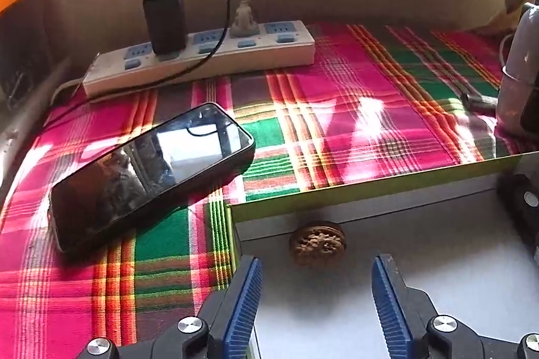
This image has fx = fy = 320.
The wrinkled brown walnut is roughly one inch across.
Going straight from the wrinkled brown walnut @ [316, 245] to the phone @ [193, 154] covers five inches.
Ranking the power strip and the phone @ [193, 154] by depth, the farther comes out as the power strip.
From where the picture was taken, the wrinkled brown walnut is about six inches away.
